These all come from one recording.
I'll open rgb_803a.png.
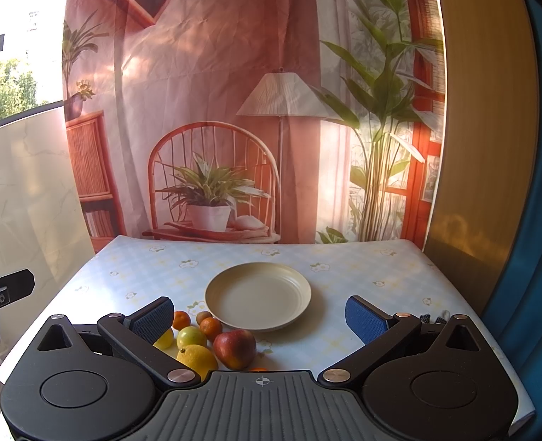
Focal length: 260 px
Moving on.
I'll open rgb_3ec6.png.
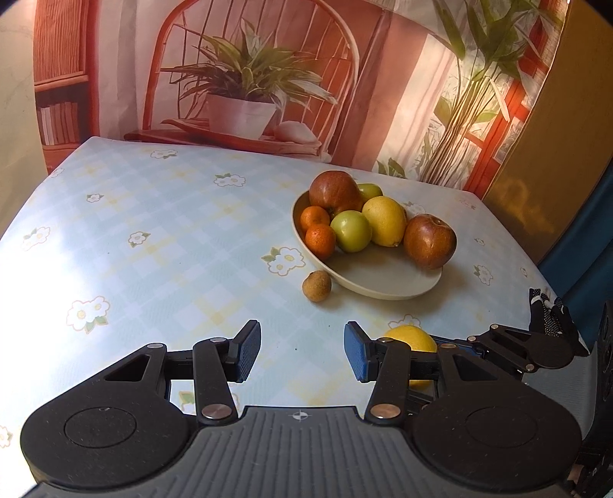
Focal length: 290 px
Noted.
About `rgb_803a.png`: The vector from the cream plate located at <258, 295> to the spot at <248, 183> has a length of 356 mm.
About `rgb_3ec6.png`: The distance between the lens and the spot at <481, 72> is 458 mm.
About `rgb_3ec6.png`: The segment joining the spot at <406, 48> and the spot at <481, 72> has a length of 210 mm.
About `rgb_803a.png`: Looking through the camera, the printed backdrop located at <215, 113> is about 666 mm away.
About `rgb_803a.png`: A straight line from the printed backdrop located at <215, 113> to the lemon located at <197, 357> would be 598 mm long.
